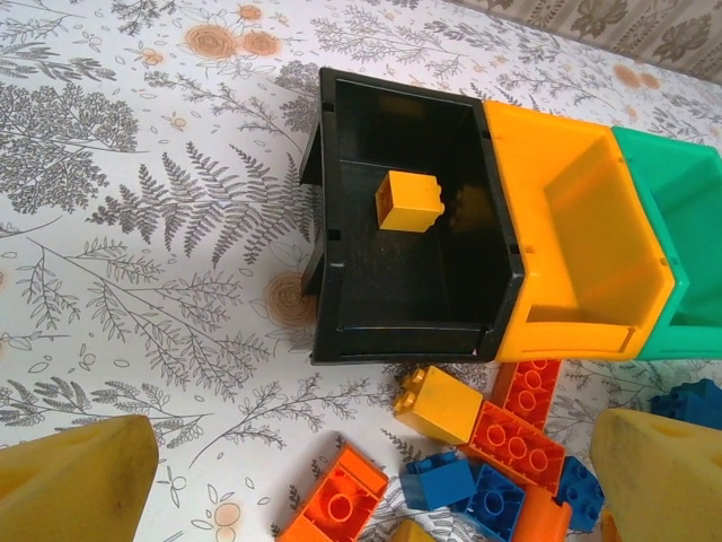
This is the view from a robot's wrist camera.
> For alignment with the black bin at (339, 283), is a rightward move of the end effector required?
no
> How far in the gripper's pointing direction does the black bin at (339, 283) lie beyond the fingertips in mm? Tell me briefly.
Around 136mm to go.
